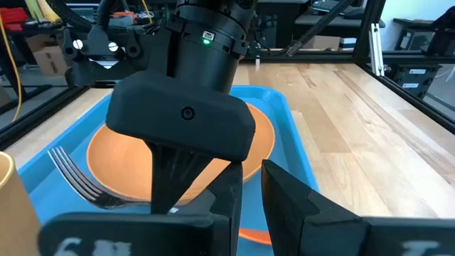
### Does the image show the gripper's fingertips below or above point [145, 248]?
The gripper's fingertips appear above point [145, 248] in the image.

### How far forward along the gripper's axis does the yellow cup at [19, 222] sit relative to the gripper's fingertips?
That'd be 2.9 centimeters.

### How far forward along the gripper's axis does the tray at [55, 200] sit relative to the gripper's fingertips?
That'd be 12.6 centimeters.

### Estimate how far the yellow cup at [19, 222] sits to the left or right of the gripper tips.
Estimate: 15.5 centimeters left.

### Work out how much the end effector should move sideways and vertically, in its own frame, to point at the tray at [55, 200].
Move 21.4 centimeters left and 11.3 centimeters down.

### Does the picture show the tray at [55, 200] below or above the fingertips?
The tray at [55, 200] appears below the fingertips in the picture.

